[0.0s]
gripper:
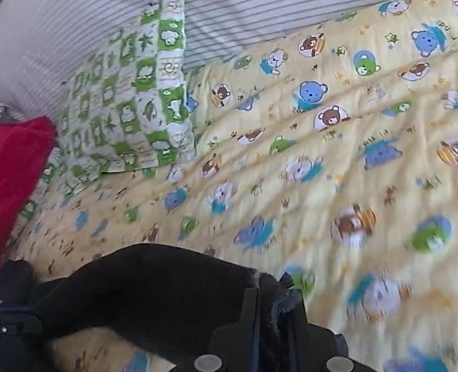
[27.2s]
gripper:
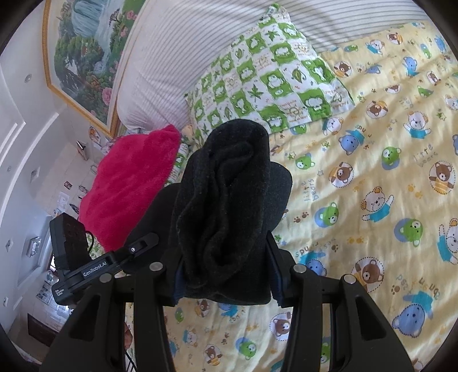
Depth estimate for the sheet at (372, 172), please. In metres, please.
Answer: 0.132 metres
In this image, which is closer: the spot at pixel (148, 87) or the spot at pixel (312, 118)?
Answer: the spot at pixel (312, 118)
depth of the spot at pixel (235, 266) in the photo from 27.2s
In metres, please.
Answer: 0.086 metres
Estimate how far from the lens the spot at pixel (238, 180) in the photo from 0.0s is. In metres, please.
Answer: 0.306 metres
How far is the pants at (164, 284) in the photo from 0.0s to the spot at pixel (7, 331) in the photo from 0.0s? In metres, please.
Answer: 0.184 metres
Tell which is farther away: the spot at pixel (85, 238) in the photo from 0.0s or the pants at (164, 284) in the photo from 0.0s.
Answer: the spot at pixel (85, 238) in the photo from 0.0s
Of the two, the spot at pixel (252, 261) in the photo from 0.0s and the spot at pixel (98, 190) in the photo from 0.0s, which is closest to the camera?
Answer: the spot at pixel (252, 261) in the photo from 0.0s
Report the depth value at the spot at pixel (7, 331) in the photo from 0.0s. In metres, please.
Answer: 0.230 metres
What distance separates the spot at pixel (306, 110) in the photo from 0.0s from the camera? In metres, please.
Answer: 0.323 metres
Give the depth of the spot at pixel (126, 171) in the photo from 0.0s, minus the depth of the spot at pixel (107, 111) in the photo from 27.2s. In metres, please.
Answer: -0.496 metres
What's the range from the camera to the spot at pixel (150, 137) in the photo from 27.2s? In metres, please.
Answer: 0.490 metres
